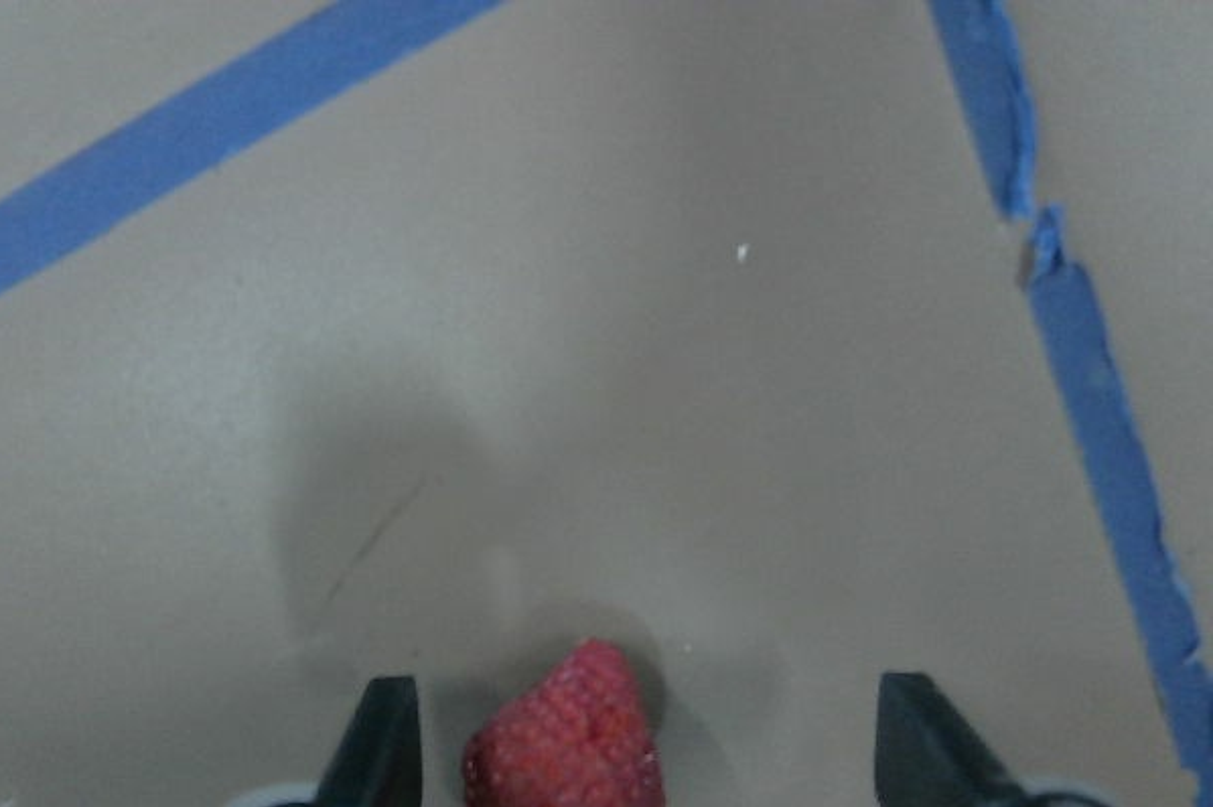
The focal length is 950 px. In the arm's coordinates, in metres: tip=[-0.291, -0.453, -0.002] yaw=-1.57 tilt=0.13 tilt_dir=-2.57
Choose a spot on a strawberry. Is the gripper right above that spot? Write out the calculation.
Strawberry: pixel (560, 769)
Where the gripper would land: (648, 713)
Gap right in the image ≈ -0.016 m
Gap up in the image ≈ 0.004 m
Image right, in the arm's axes = (cos(yaw), sin(yaw)) = (cos(-1.57), sin(-1.57)) = (0.001, -1.000)
Image up, in the arm's axes = (-sin(yaw), cos(yaw)) = (1.000, 0.001)
Move = gap right × image right + gap up × image up = -0.016 × (0.001, -1.000) + 0.004 × (1.000, 0.001) = (0.004, 0.016) m
Goal = tip + move = (-0.291, -0.453) + (0.004, 0.016) = (-0.287, -0.437) m
Distance to move = √(0.004² + 0.016²) = 0.016 m
Lined up (within 0.02 m)? 0.016 < 0.02, so yes
